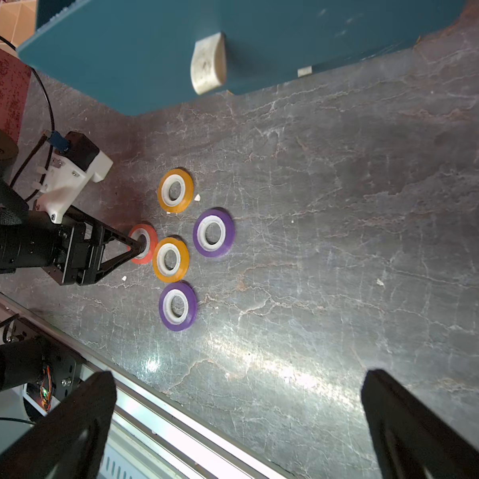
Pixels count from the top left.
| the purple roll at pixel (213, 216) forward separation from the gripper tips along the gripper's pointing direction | 0.231 m. |
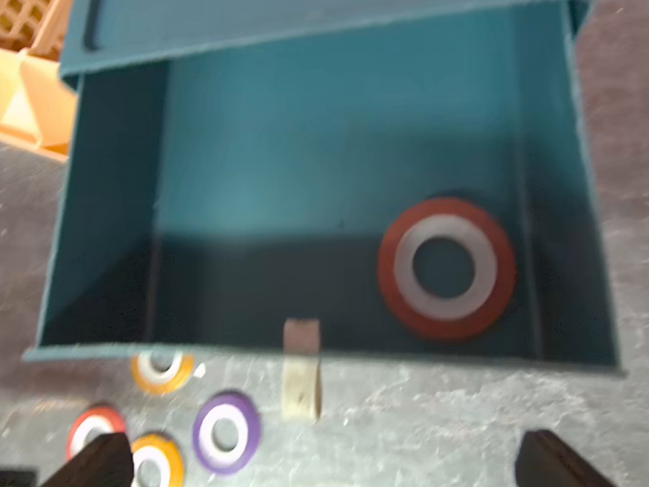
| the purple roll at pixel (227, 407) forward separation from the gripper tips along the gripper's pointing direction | 0.172 m. |
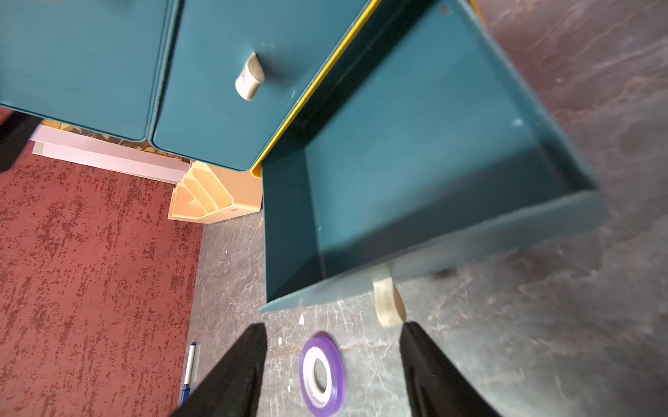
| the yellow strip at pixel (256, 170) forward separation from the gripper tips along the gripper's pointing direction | 0.148 m. |
